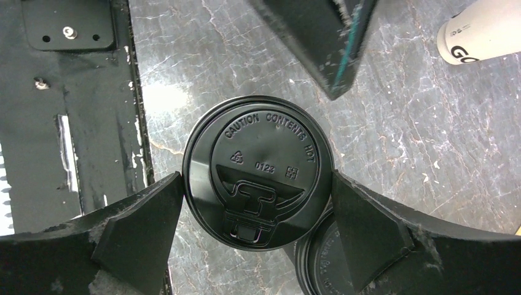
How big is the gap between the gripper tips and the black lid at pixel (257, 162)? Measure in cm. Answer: 1.3 cm
